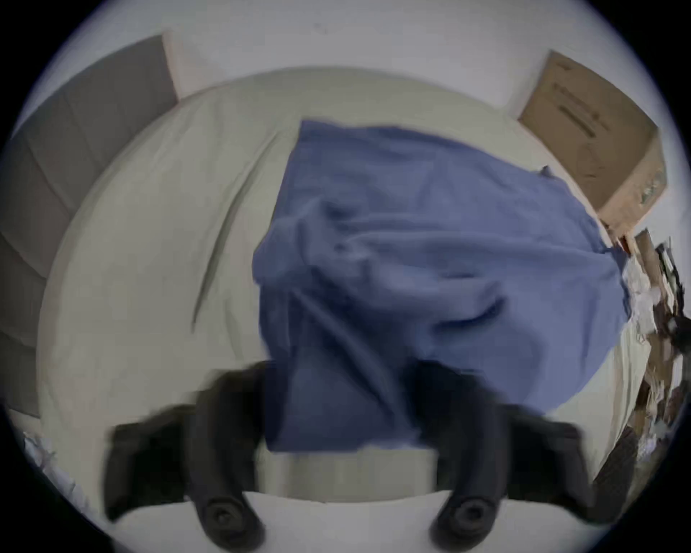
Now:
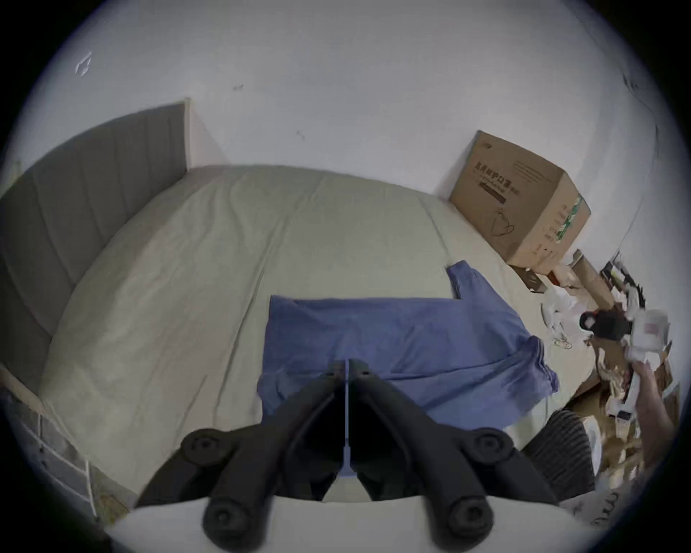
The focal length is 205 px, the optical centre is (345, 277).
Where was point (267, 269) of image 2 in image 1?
[245, 186]
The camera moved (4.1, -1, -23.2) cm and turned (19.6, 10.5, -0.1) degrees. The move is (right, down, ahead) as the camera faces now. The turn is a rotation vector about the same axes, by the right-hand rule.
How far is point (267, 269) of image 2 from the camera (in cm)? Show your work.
Match in image 1: (245, 186)
Lens distortion: too large to triangulate
Estimated depth ≈ 38.1 cm
